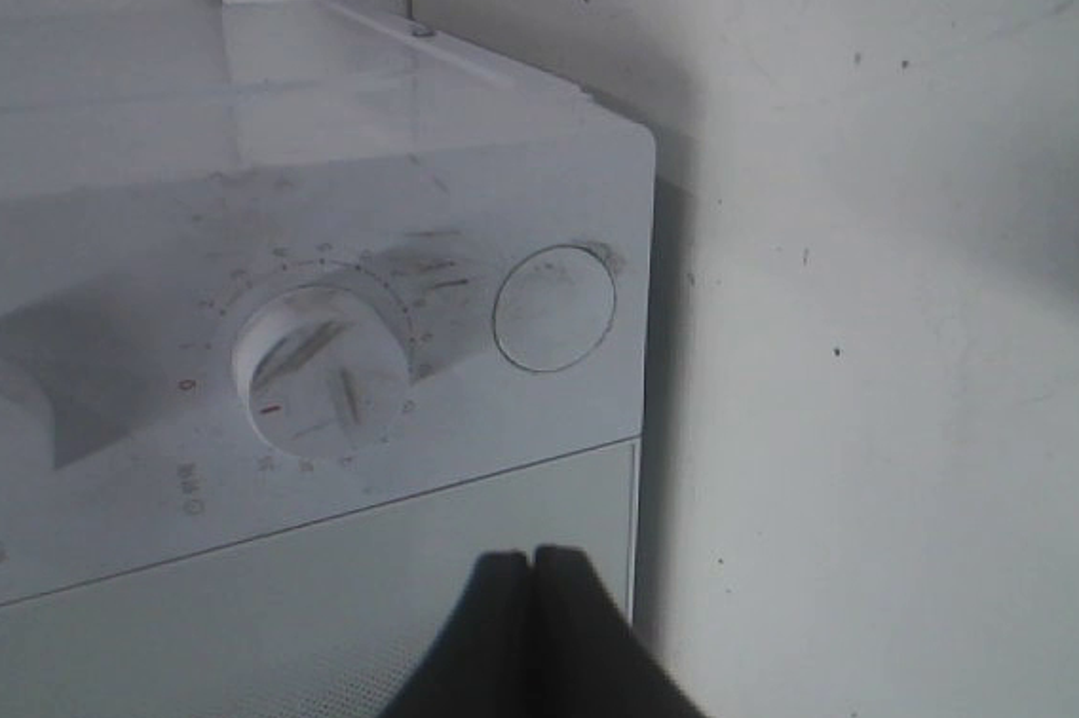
Compared to 2.4 centimetres, is the round button wider? Answer: yes
